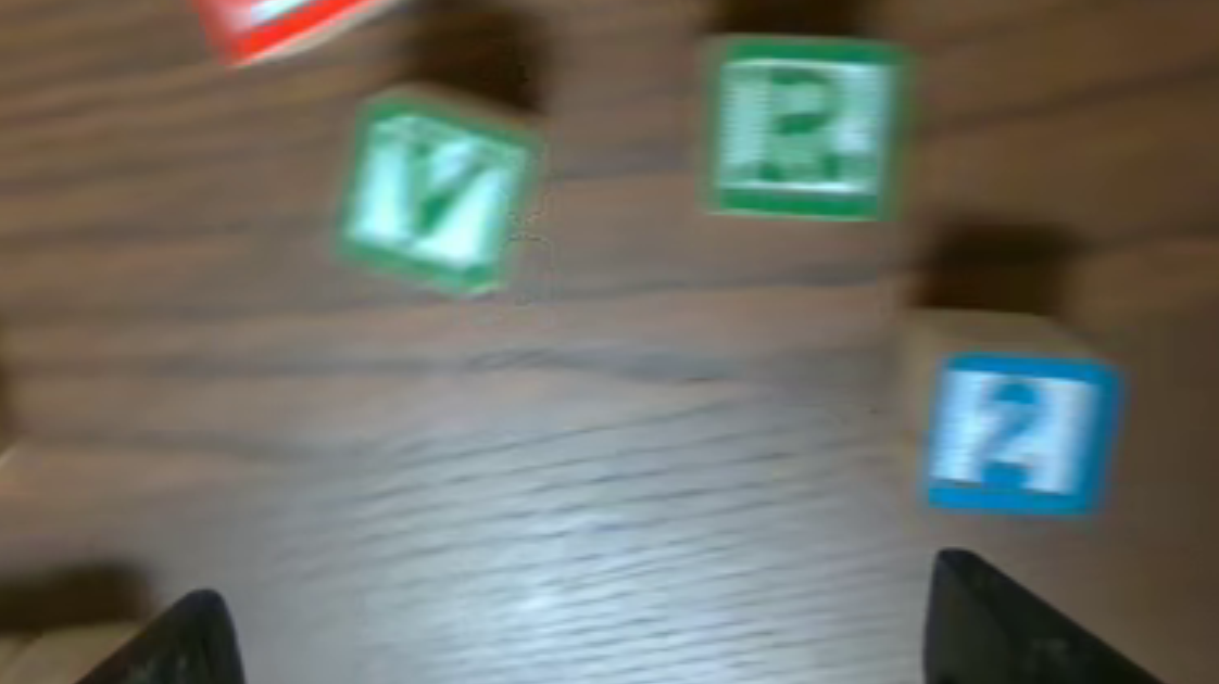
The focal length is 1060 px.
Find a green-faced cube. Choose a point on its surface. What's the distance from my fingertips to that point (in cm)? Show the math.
Where the fingertips would meet: at (551, 669), depth ≈ 9.5 cm
Green-faced cube: at (806, 92), depth ≈ 17.8 cm
Forward = object depth − fingertip depth = 17.8 − 9.5 = 8.3 cm
Right of the fingertips ≈ 4.3 cm
Down from the fingertips ≈ -6.6 cm
Total distance = √(forward² + right² + down²) = √(8.3² + 4.3² + (-6.6)²) = 11.4 cm
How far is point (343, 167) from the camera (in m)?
0.22
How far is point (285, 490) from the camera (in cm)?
23.6
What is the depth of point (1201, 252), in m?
0.21
